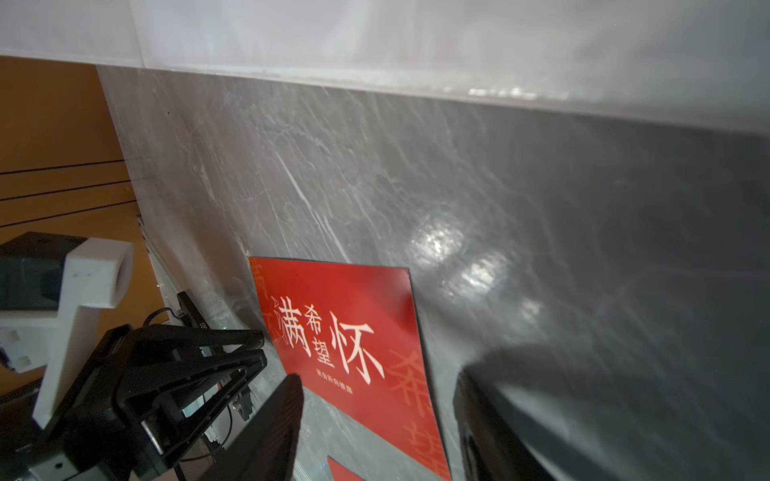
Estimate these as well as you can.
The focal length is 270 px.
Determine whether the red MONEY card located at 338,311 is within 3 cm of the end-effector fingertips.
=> No
